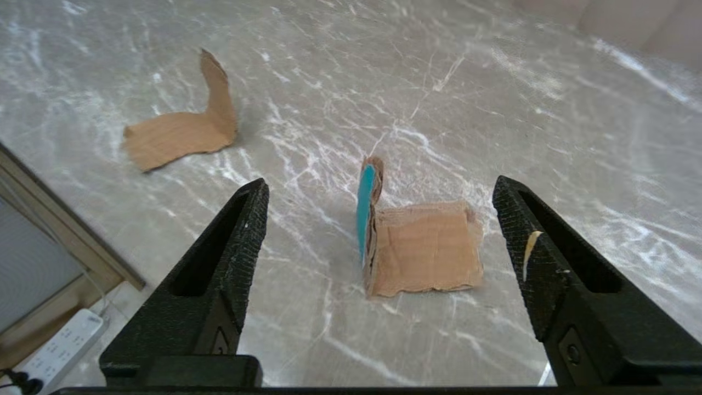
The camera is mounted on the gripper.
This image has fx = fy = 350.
1. How much is the distance from the surface at (x=34, y=171) to the bent brown cardboard scrap at (x=176, y=131)? Measure in centimeters.
About 9.9 centimeters
2. which one closer to camera, the surface at (x=358, y=366) or the surface at (x=34, y=171)?
The surface at (x=358, y=366)
3. Can you tell how far the bent brown cardboard scrap at (x=176, y=131) is from the camera? Measure in centimeters.
About 27.7 centimeters
4. Estimate how far from the lens the surface at (x=471, y=305) is. Measure in centimeters.
About 20.9 centimeters
